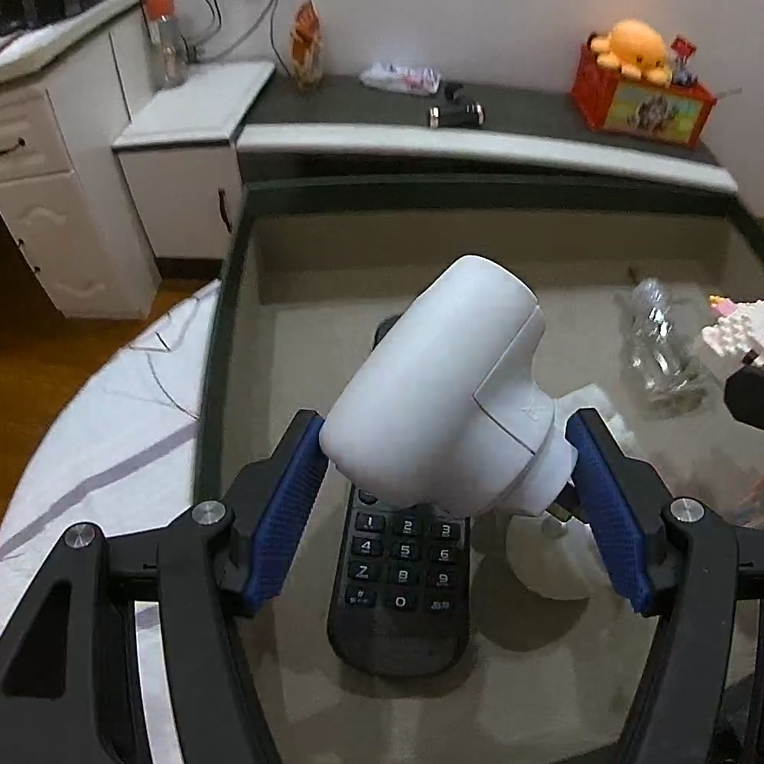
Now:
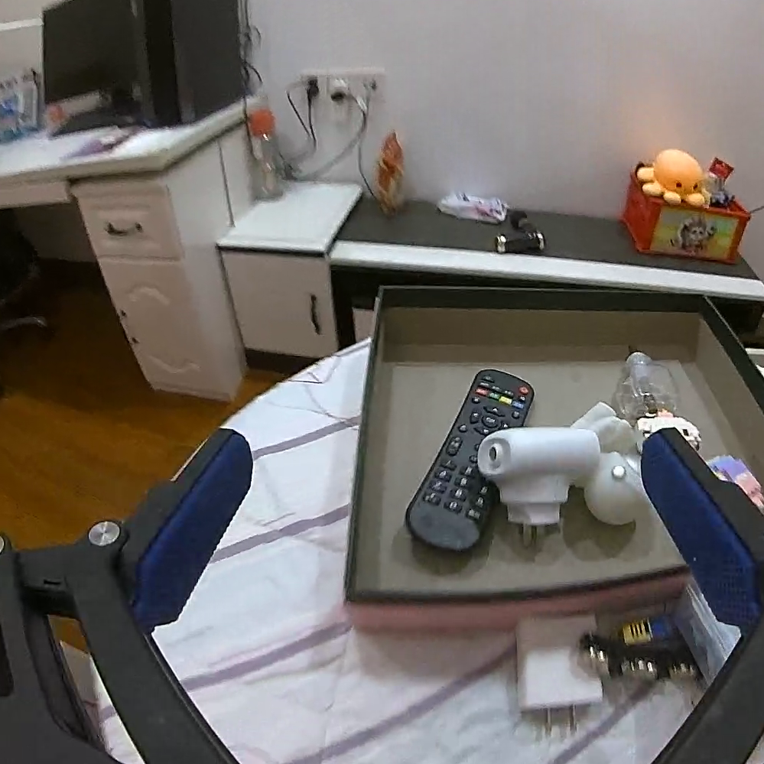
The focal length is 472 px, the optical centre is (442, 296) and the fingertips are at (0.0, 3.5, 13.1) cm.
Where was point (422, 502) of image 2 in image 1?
[346, 606]
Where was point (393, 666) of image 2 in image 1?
out of view
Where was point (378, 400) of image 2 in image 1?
[237, 379]
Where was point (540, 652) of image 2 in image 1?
out of view
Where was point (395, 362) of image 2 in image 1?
[279, 303]
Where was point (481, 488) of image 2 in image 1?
[437, 553]
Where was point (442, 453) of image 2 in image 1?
[354, 500]
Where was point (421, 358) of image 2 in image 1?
[315, 294]
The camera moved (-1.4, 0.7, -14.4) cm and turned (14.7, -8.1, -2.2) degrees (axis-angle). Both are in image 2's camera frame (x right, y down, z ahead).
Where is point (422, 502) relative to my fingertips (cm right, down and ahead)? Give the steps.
Same point in image 1: (346, 606)
Lens distortion: significant, but it mostly cancels in the depth
Without the rotation = (346, 606) rotated by (-14.7, 8.1, 2.2) degrees = (383, 805)
Disparity in y = 805 - 502 = 303 px
Pixels from centre = 805 - 296 = 509 px
Depth = (focal length · move down - pixels from centre · move ahead) / disparity = (472 · 0.7 - 509 · (-14.4)) / 303 = (330.4 - (-7329.6)) / 303 = 7660 / 303 = 25.3 cm
Right of the camera ≈ -1.1 cm
Down from the camera ≈ 11.8 cm
Offset = (right, down, depth) - fingertips = (-1.1, 11.8, 25.3) - (0.0, 3.5, 13.1) = (-1.1, 8.3, 12.2) cm
Is that point where the fingertips would close? no
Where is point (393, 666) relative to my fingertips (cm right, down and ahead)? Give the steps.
Same point in image 1: out of view, so can't triangulate
Depth by eye ≈ 18.1 cm
Right of the camera ≈ -2.4 cm
Down from the camera ≈ 18.5 cm
Offset = (right, down, depth) - fingertips = (-2.4, 18.5, 18.1) - (0.0, 3.5, 13.1) = (-2.4, 15.0, 5.0) cm
Is that point where the fingertips would close? no
